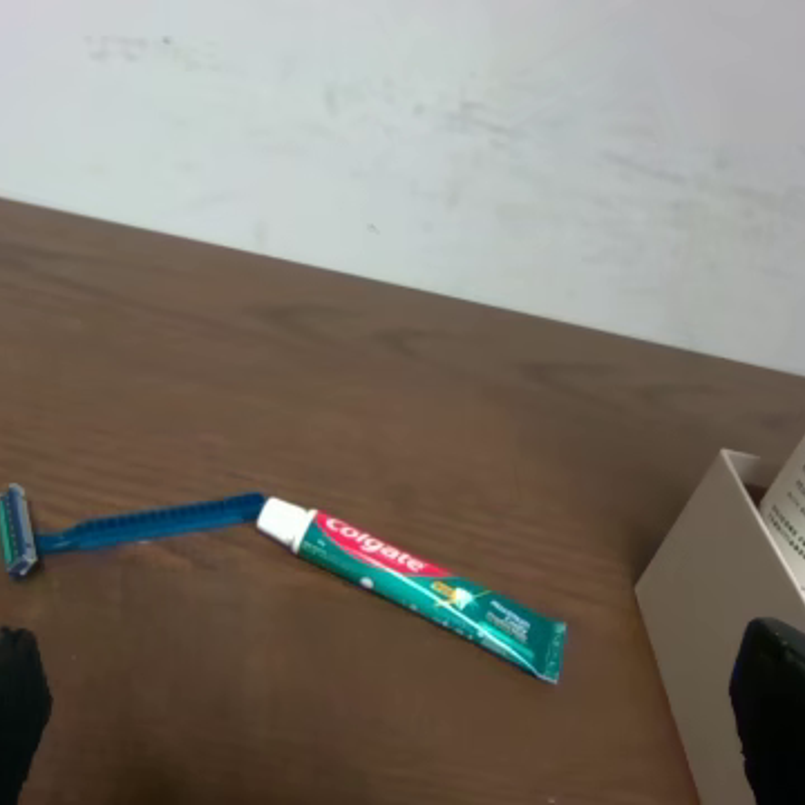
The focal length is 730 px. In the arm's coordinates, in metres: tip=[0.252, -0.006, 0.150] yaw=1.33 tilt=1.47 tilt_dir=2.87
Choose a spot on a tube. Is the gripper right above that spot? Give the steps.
Tube: pixel (448, 600)
Going straight down, the gripper lands: below the picture
Gap right in the picture ≈ 0.071 m
Gap up in the picture ≈ 0.158 m
Picture right, in the arm's axes = (cos(yaw), sin(yaw)) = (cos(1.33), sin(1.33)) = (0.238, 0.971)
Picture up, in the arm's axes = (-sin(yaw), cos(yaw)) = (-0.971, 0.238)
Move = gap right · picture right + gap up · picture up = 0.071 · (0.238, 0.971) + 0.158 · (-0.971, 0.238) = (-0.137, 0.107) m
Target = tip + move = (0.252, -0.006) + (-0.137, 0.107) = (0.115, 0.101) m
Length of the move = √((-0.137)² + 0.107²) = 0.174 m
Lined up (within 0.02 m)? 0.174 ≥ 0.02, so no
